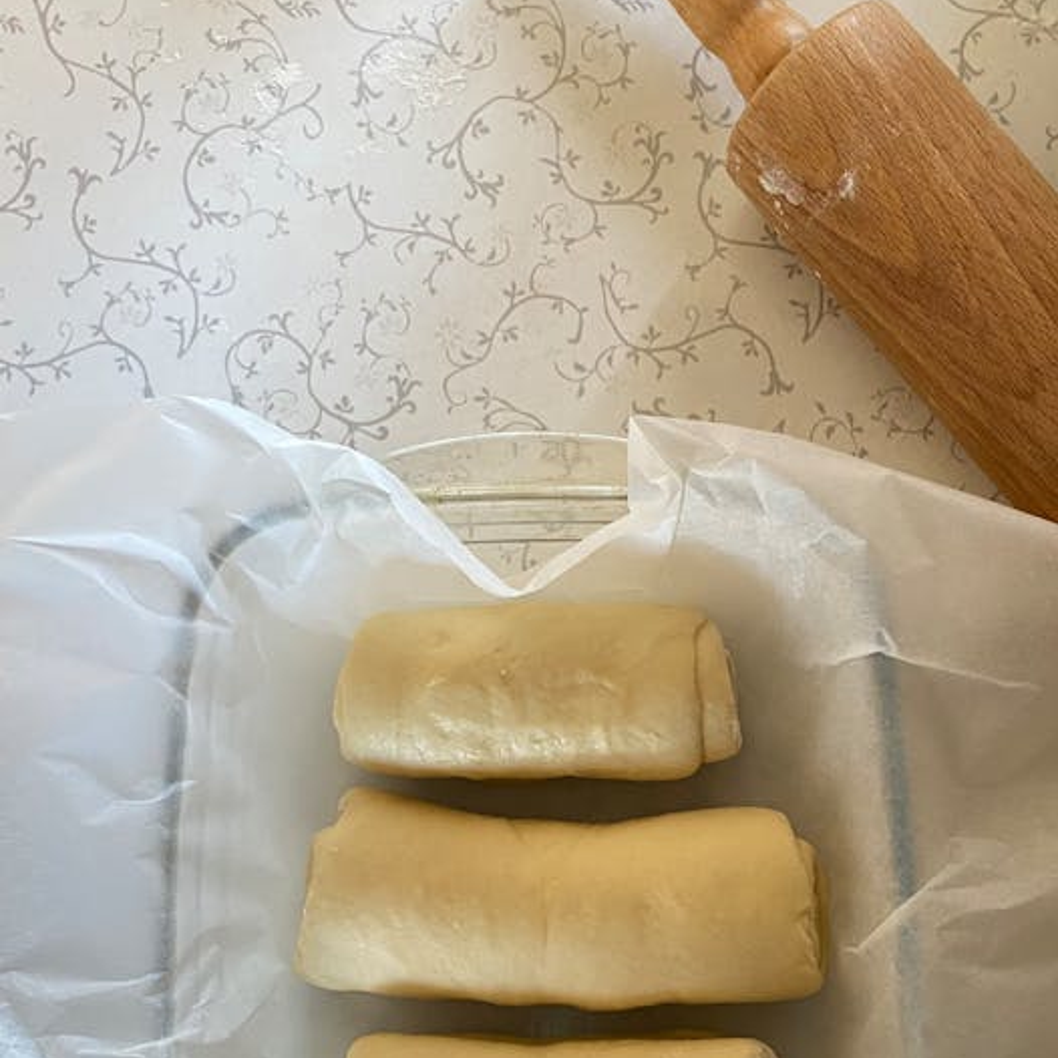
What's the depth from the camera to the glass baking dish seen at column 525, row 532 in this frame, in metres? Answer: 0.602
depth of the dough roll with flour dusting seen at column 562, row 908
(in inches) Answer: 22.8
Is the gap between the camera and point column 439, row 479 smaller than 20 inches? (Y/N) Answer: N
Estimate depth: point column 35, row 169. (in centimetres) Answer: 62.2
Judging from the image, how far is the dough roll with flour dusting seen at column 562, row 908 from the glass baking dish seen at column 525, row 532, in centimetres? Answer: 10.9
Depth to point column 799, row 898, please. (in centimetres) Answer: 56.2
